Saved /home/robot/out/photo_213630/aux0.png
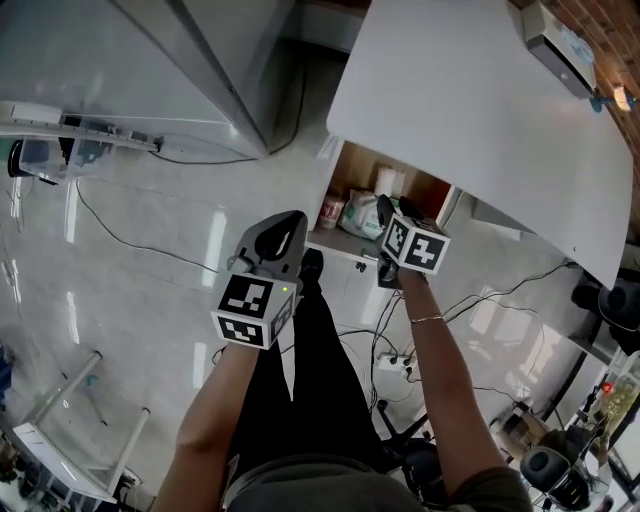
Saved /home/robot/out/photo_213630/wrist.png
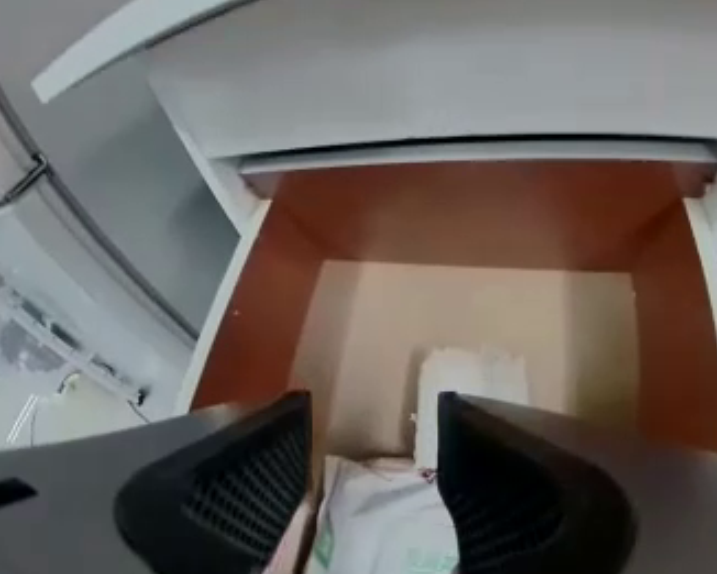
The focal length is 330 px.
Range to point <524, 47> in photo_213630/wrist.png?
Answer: 9.1 cm
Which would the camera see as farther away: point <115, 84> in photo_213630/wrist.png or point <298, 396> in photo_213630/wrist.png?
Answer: point <115, 84> in photo_213630/wrist.png
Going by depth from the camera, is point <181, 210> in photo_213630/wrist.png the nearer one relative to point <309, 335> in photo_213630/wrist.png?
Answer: nope
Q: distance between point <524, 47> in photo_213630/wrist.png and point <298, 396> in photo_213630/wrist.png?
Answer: 14.1 cm
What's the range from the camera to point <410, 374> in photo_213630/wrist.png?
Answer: 25.9 cm
